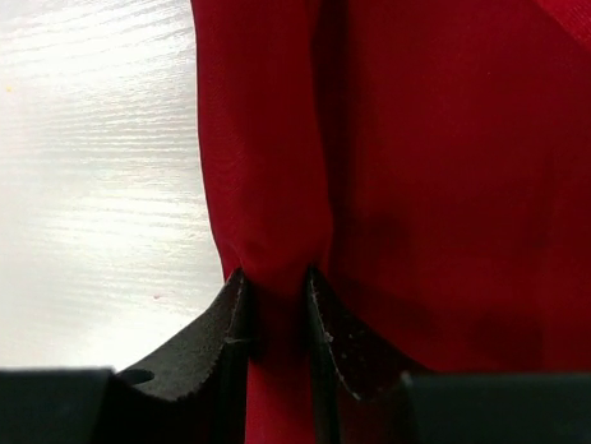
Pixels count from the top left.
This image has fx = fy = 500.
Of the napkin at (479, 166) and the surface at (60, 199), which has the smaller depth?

the napkin at (479, 166)

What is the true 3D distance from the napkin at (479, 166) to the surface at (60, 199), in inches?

6.9 inches

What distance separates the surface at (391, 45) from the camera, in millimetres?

125 millimetres

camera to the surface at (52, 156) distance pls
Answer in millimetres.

212 millimetres

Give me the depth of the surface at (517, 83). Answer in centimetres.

11.2 centimetres

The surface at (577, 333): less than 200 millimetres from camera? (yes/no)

yes

